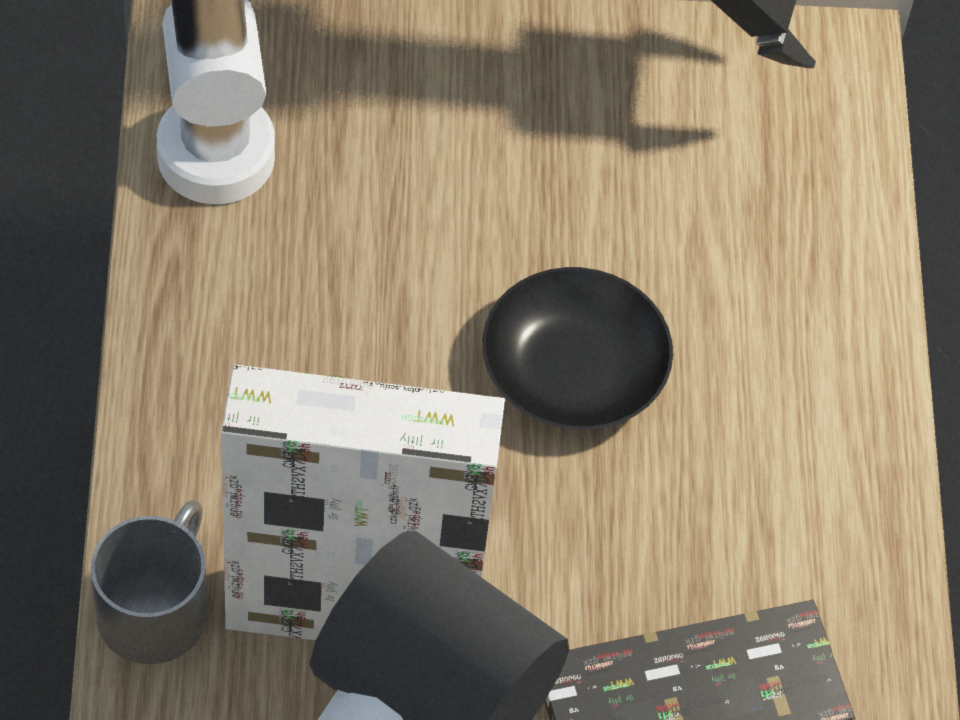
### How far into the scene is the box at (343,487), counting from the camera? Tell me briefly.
Somewhere near 6.7 ft.

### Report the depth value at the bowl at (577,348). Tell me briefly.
That's 7.9 ft.

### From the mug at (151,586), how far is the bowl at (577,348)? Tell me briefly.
Somewhere around 1.3 ft.

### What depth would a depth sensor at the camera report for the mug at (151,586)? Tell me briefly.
Roughly 7.5 ft.

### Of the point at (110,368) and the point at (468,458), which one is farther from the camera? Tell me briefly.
The more distant is the point at (110,368).

